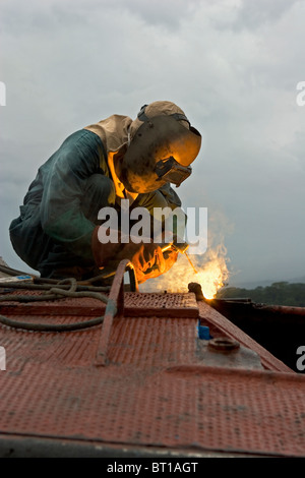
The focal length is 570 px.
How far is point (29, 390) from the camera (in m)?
1.008
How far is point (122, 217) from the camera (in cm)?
212.2
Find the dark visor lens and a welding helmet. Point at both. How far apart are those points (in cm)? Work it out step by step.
Dark visor lens: at (172, 171), depth ≈ 194.2 cm
Welding helmet: at (159, 148), depth ≈ 192.2 cm
Gap in the image plane ≈ 8.6 cm
Depth gap = 194.2 - 192.2 = 2.0 cm
Distance = sqrt(gap in the image plane^2 + depth gap^2) = sqrt(8.6^2 + 2.0^2) = 8.8 cm
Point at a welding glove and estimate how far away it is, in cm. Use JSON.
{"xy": [128, 252], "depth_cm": 169.9}
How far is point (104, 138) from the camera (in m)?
1.940
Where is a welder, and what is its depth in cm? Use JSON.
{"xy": [105, 184], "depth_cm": 190.5}
